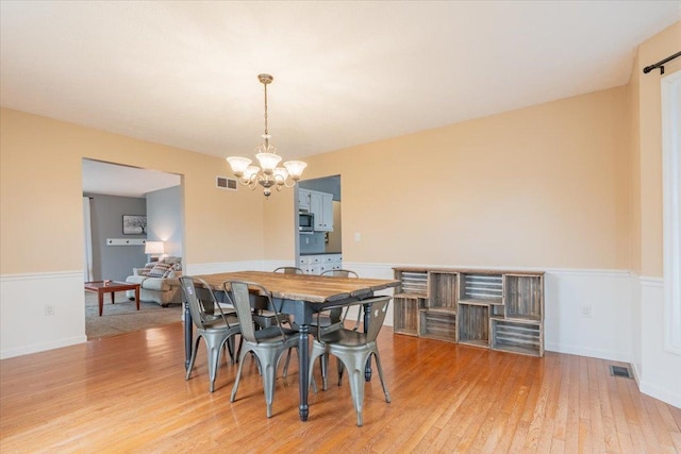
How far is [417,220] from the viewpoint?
443cm

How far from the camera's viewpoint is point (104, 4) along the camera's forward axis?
2.00 metres

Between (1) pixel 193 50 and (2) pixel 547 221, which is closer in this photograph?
(1) pixel 193 50

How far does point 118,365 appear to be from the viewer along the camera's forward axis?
10.6ft

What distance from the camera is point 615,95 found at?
3191 mm

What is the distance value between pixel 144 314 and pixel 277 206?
9.01ft

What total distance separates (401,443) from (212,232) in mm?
4345

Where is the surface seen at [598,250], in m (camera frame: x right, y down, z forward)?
(2.45, 0.22, 3.27)

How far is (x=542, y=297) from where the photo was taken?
336 cm

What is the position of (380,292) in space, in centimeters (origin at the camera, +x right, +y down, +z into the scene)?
(55, 92, 480)

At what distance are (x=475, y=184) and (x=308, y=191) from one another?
3.75 meters

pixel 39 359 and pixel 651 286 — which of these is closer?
pixel 651 286

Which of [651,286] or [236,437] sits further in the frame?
[651,286]

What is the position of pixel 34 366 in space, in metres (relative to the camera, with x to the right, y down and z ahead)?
(-2.85, 1.30, 3.22)

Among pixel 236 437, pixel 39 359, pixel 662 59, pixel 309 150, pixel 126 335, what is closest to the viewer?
pixel 236 437

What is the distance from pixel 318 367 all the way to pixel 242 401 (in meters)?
0.86

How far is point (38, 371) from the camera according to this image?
3.08 meters

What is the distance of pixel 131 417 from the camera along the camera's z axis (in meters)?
2.25

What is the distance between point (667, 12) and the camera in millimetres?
2152

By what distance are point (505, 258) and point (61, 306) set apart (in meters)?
4.96

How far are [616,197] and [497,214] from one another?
104 centimetres

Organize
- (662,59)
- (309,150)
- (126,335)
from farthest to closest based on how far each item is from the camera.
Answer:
(309,150), (126,335), (662,59)

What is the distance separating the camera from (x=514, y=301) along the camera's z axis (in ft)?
12.0
